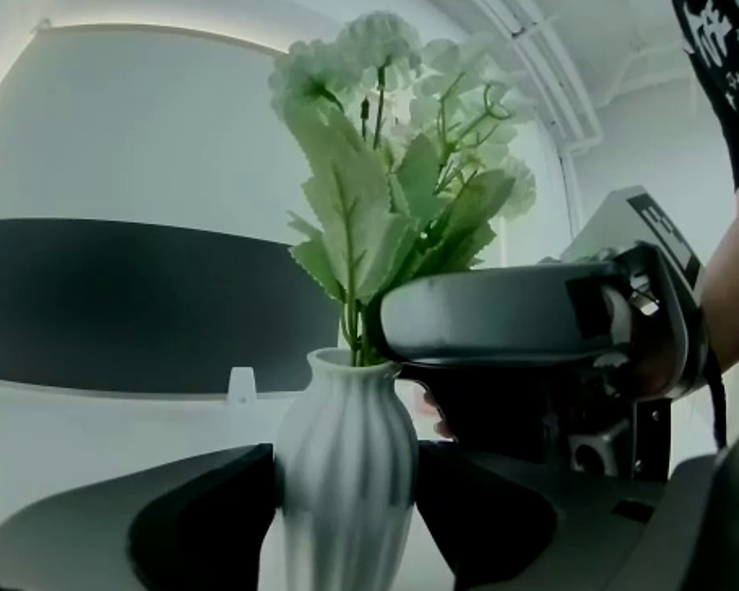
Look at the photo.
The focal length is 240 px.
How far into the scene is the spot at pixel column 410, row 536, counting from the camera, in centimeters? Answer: 11.5 cm
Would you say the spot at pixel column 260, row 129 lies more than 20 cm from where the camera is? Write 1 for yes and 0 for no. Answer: 1
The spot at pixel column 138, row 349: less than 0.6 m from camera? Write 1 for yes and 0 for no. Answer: 1
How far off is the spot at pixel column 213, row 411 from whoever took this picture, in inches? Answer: 10.6 in
